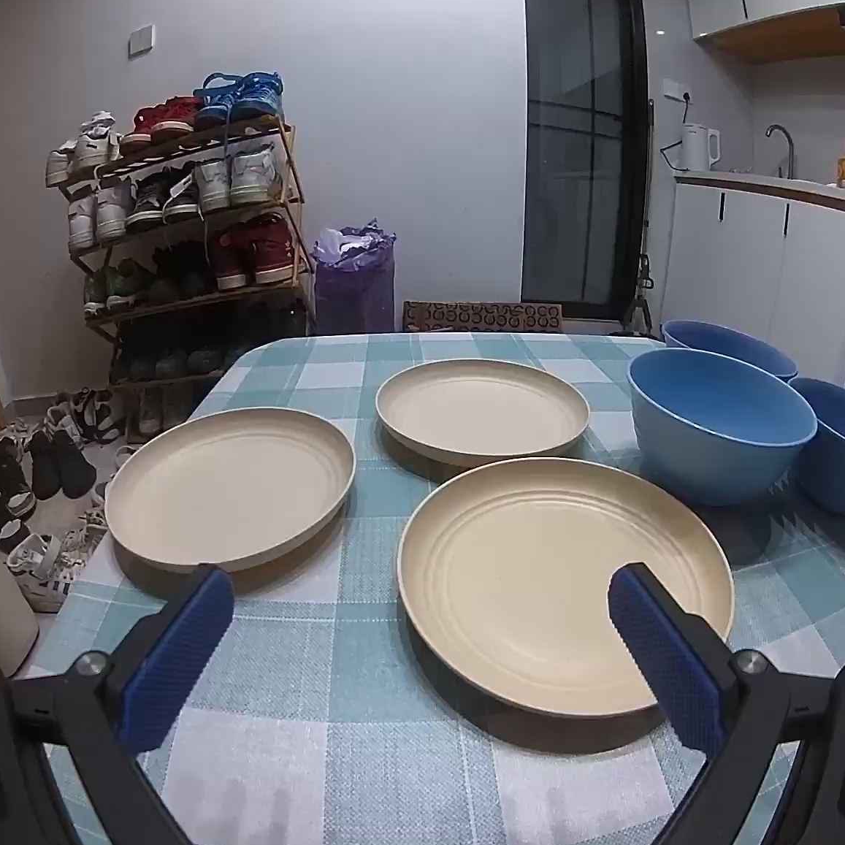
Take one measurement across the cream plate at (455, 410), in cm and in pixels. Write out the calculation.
Actual size ≈ 19.3 cm
Opposite edges: (377, 412), (588, 412)
Size in pixels = 588 - 377 = 211 px
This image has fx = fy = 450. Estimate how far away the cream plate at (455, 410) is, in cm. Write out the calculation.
Depth = focal length × actual size / size in pixels = 450 × 19.3 / 211 = 41.2 cm
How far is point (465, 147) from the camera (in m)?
1.076
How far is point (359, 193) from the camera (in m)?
1.125
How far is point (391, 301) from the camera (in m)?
1.186
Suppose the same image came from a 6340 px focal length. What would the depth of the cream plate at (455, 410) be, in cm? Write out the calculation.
Depth = focal length × actual size / size in pixels = 6340 × 19.3 / 211 = 579.9 cm
